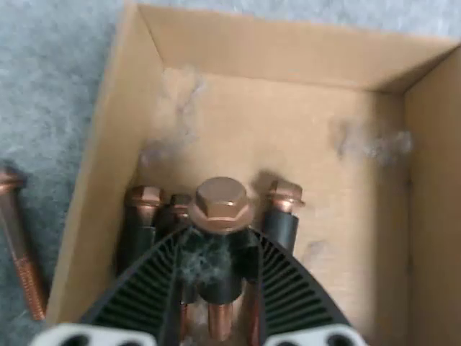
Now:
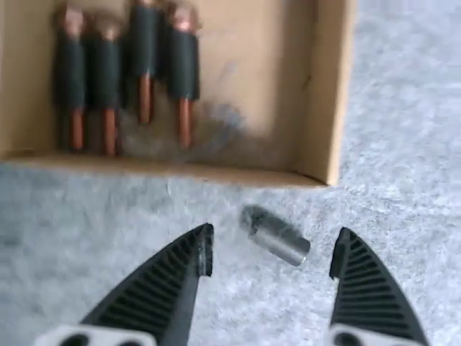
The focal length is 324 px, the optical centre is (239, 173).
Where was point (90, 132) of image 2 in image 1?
hidden
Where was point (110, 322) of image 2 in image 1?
on the gripper
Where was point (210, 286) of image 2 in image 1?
out of view
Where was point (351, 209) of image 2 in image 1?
out of view
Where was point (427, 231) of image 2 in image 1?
out of view
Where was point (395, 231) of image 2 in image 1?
out of view
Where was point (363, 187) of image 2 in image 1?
out of view
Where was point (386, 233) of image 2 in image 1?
out of view
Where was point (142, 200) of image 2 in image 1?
out of view
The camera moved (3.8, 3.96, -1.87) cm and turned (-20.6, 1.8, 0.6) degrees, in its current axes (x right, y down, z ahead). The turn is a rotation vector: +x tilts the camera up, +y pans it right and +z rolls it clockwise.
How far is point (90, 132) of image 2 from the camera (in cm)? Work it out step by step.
In image 1: hidden, so can't triangulate
Depth by eye ≈ 18.8 cm
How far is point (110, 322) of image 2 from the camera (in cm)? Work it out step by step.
In image 1: it moves with the camera, so can't triangulate
Depth by eye ≈ 7.5 cm
